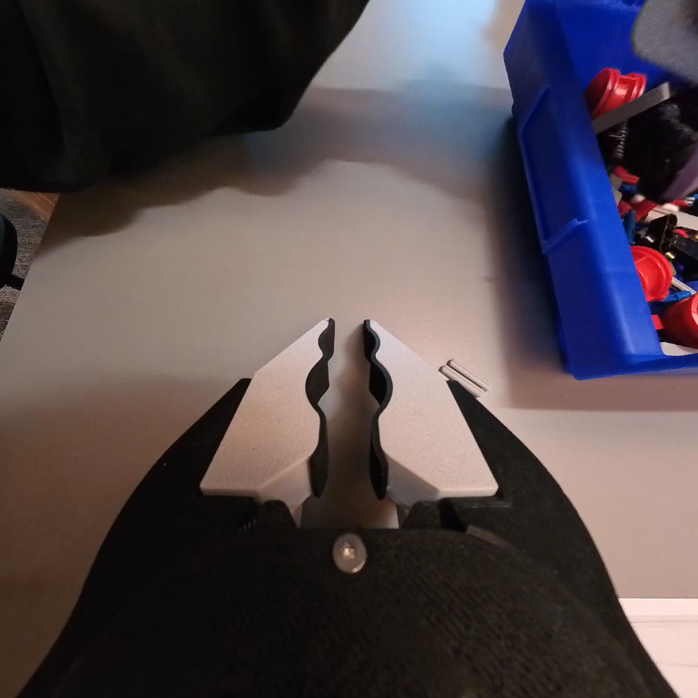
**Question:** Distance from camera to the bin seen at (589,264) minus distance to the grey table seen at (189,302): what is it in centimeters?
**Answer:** around -3.8 centimetres

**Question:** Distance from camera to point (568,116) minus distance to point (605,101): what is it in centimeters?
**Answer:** around -3.9 centimetres

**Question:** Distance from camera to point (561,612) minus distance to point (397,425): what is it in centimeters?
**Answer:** around -3.5 centimetres

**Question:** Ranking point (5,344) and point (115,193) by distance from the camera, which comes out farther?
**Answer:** point (115,193)

